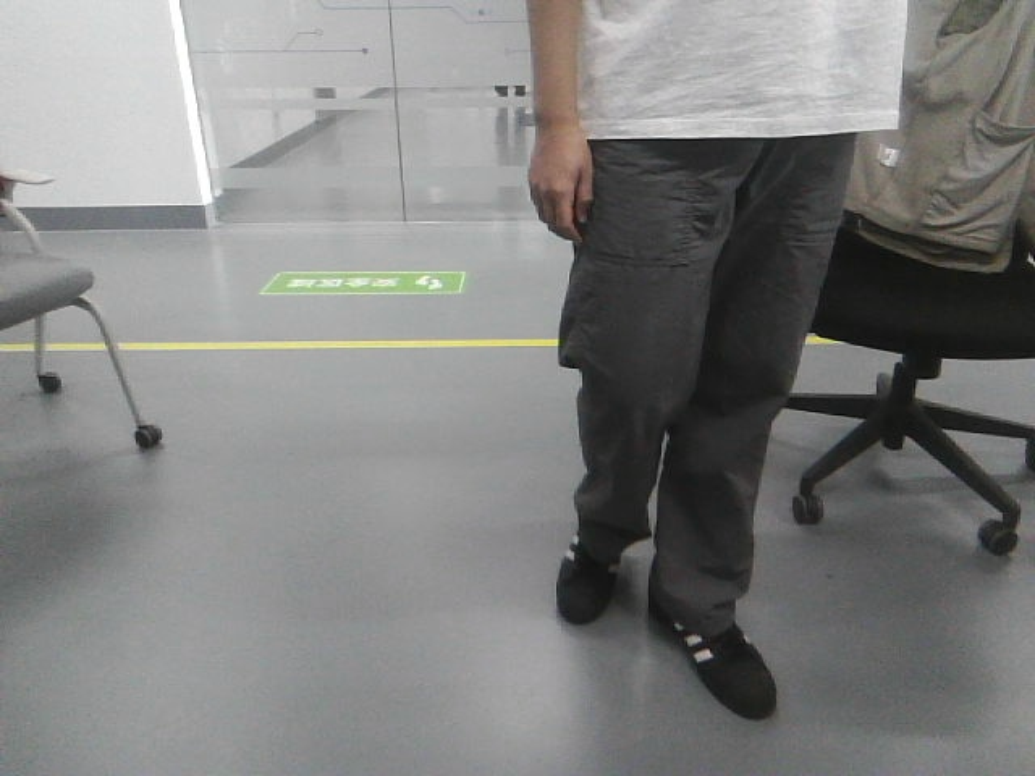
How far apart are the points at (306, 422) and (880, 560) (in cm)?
137.3
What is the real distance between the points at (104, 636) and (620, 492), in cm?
93.0
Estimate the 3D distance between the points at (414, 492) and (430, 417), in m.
0.343
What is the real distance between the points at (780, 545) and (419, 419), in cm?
94.6
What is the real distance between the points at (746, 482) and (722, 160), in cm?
48.1
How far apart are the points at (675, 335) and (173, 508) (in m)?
1.228
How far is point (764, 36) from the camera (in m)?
0.886
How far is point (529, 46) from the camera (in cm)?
95.9
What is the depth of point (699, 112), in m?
0.915
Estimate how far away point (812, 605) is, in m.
1.393
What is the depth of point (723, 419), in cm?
115.6
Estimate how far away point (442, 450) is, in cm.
191.3
